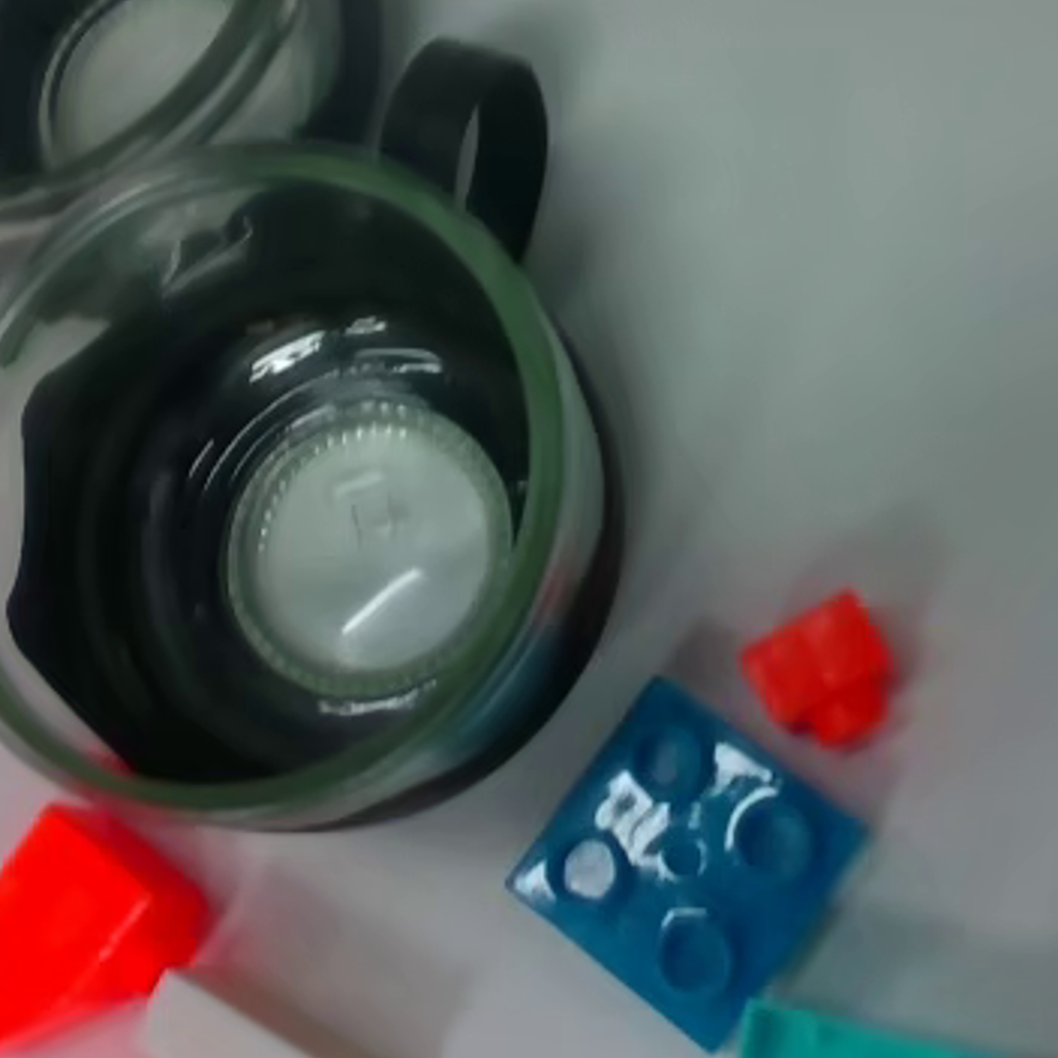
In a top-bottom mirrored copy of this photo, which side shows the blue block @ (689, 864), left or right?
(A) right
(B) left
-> (A) right
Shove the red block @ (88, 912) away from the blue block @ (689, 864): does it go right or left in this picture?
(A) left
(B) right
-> (A) left
